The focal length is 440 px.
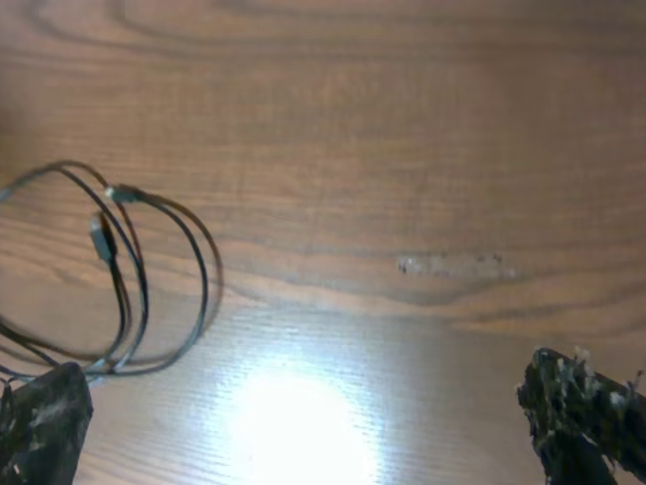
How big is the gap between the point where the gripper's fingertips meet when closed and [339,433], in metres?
0.28

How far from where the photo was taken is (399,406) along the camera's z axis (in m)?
0.34

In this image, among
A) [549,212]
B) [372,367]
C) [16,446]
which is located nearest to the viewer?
[16,446]

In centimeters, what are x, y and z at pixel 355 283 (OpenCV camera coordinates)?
(2.5, 3.1, 33.8)

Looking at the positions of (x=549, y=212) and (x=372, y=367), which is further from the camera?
(x=372, y=367)

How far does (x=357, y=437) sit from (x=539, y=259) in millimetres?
190

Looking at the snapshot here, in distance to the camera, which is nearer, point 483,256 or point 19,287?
point 483,256

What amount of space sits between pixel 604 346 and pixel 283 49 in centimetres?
31.6

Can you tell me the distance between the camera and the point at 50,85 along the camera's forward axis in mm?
378

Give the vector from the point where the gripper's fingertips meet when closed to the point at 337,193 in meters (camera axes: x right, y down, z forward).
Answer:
(0.017, -0.072, 0.242)

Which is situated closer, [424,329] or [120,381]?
[424,329]

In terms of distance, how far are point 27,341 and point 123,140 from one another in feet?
0.71

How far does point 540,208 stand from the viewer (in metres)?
0.31

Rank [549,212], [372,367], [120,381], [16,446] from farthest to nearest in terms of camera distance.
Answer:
[120,381]
[372,367]
[549,212]
[16,446]

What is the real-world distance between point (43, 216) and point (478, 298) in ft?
1.25

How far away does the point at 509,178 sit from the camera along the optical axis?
0.32 meters

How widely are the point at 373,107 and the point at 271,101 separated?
0.08 meters

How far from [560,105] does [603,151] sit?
0.136 feet

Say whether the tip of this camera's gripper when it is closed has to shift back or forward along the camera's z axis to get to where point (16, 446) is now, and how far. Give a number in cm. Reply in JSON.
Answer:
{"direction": "back", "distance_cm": 2.4}

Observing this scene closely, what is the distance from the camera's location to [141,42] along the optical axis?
36.0 cm

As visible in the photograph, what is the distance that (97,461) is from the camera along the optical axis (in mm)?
392

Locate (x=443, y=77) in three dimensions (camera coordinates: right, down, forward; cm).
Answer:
(8.6, -11.8, 31.9)

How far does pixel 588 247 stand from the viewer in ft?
1.01

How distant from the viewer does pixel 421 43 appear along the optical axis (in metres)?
0.32

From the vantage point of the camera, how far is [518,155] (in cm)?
31.2

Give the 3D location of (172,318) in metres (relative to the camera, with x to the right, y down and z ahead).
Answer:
(-0.130, 0.065, 0.368)

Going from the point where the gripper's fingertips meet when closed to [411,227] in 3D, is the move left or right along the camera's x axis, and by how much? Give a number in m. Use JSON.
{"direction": "right", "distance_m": 0.071}
